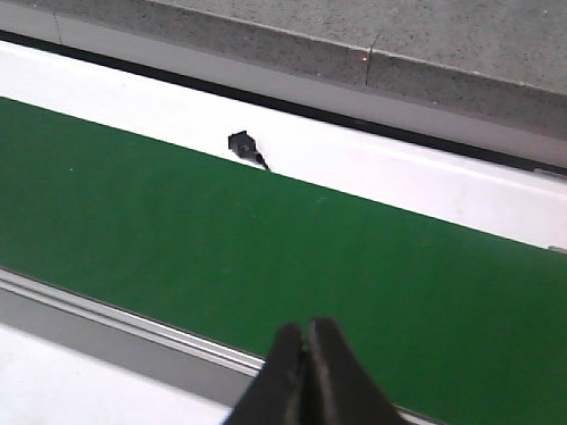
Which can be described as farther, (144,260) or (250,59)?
(250,59)

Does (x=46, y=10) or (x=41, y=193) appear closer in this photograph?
(x=41, y=193)

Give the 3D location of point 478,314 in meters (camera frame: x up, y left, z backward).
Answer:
(-0.062, -0.118, -0.336)

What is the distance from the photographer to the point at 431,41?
52.5cm

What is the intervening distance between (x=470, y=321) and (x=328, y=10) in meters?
0.361

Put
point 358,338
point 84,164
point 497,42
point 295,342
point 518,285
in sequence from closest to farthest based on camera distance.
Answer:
1. point 295,342
2. point 358,338
3. point 518,285
4. point 84,164
5. point 497,42

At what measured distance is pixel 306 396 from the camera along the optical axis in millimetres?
88

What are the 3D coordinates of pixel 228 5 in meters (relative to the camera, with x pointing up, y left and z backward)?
(0.207, 0.054, -0.564)

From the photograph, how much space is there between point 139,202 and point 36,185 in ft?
0.250

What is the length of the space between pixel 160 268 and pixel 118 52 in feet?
1.224

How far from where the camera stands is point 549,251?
0.373 meters

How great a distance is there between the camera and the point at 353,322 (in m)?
0.329

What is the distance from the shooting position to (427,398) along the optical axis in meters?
0.297

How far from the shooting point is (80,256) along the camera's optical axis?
1.172 feet

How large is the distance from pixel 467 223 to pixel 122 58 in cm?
41.9

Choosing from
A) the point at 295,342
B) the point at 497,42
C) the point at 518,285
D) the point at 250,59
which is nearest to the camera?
the point at 295,342

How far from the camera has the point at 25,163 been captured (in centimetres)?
42.3

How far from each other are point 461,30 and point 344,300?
33.9cm

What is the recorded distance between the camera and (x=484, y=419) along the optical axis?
28.9 cm

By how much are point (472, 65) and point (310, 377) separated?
46.7 centimetres

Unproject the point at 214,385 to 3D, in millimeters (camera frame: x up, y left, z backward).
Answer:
(-107, 43, -348)

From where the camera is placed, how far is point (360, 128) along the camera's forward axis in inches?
23.01
